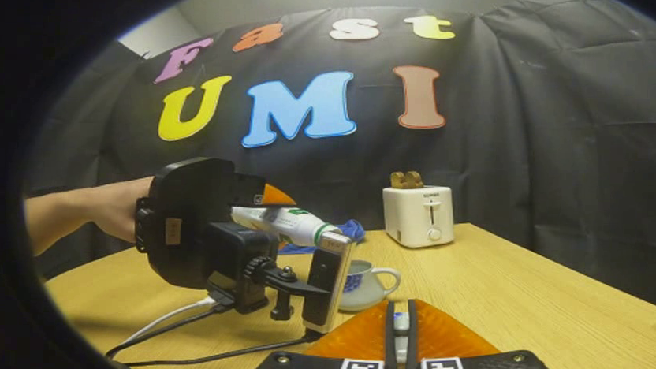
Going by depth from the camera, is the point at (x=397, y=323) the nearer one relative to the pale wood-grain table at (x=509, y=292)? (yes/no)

yes

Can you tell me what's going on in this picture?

A hand-held device with a phone-like screen and an orange-tipped gripper are over a wooden table with a mug and a toaster, in front of a black curtain with colorful letters.

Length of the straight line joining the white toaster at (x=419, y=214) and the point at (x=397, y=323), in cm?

44.0 cm

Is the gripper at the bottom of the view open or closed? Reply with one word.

Closed

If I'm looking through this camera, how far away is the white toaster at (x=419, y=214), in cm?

50.5 cm

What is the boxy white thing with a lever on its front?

A toaster

